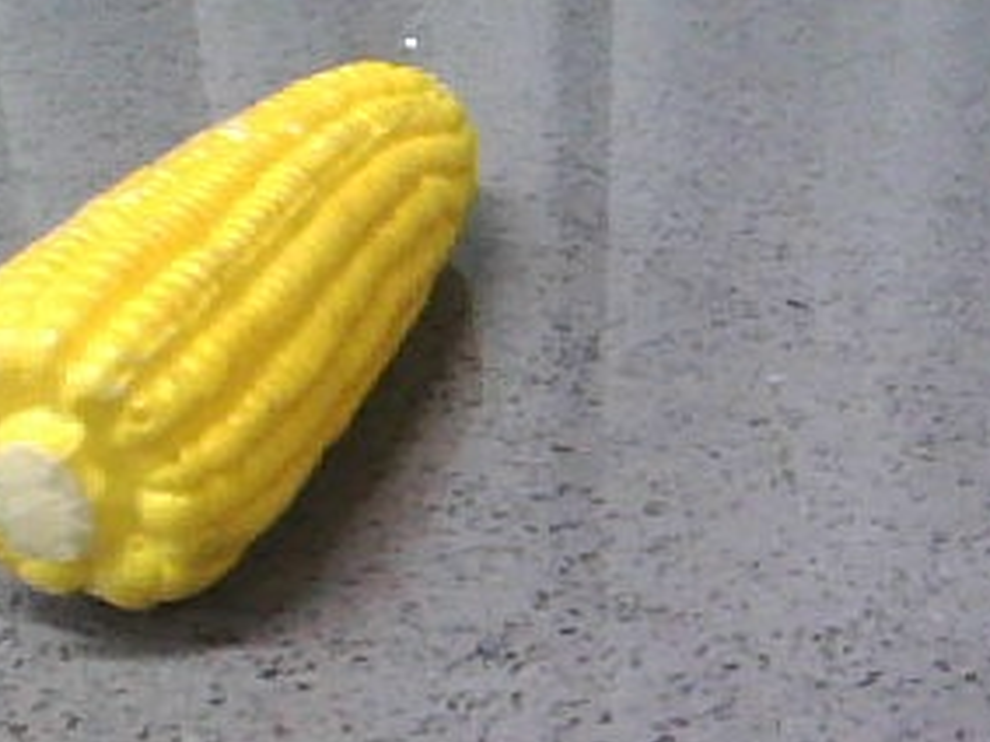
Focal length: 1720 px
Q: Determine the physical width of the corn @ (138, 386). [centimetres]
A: 5.0 cm
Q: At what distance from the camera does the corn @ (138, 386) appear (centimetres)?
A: That's 22.4 cm.
